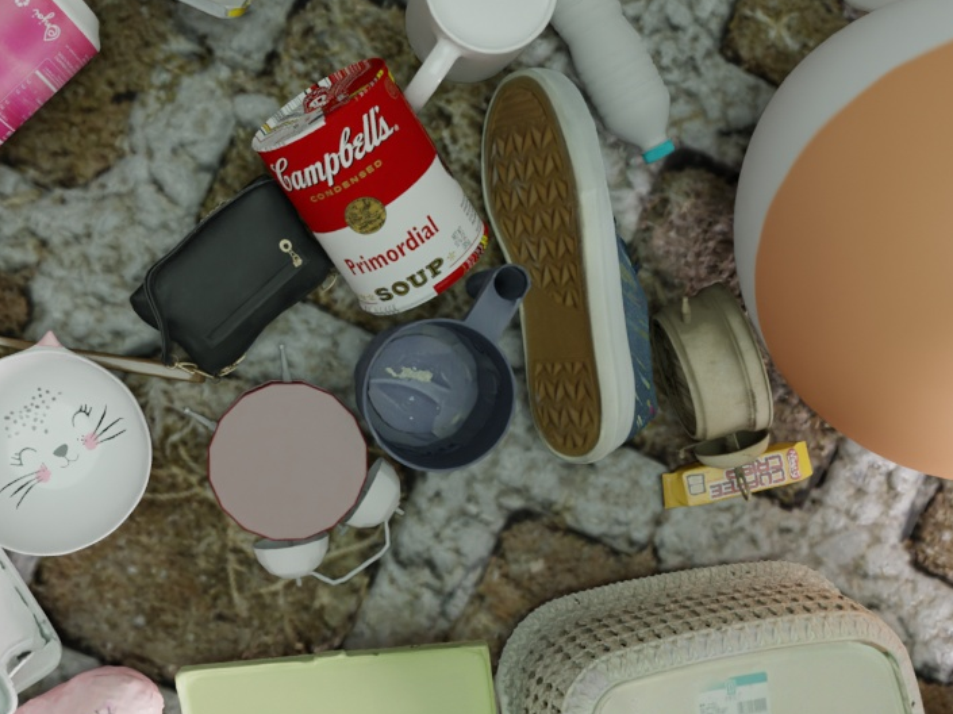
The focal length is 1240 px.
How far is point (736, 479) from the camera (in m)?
0.78
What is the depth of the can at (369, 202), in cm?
69.7
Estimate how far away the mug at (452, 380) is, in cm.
71.4
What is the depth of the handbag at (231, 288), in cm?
72.1
